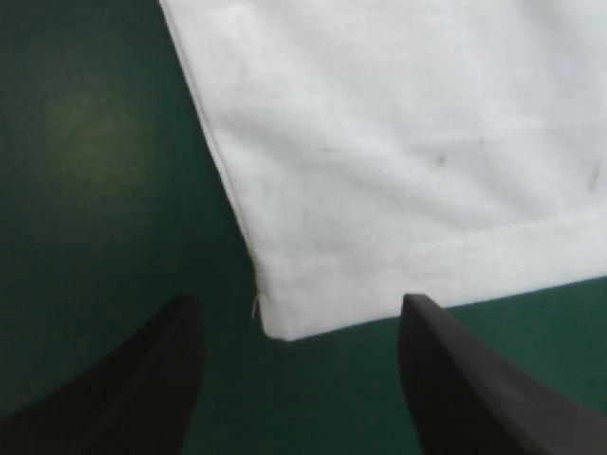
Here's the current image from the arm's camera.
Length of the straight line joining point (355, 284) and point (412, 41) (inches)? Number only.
3.2

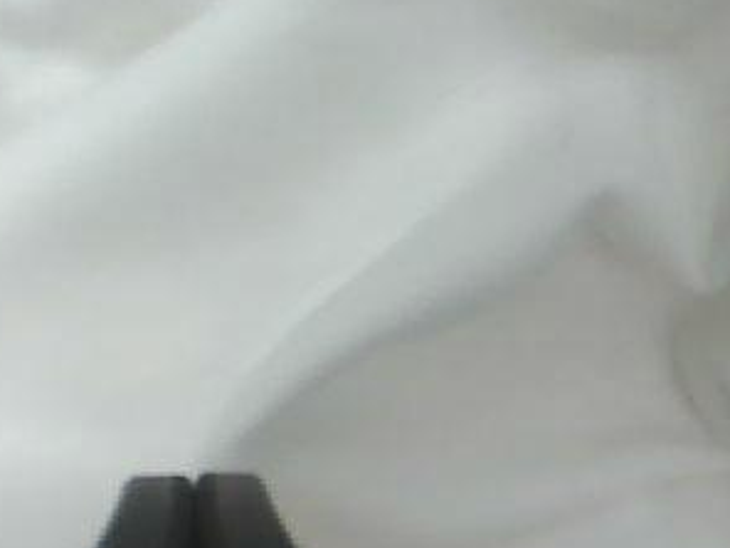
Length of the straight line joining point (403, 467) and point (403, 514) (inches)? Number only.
0.3

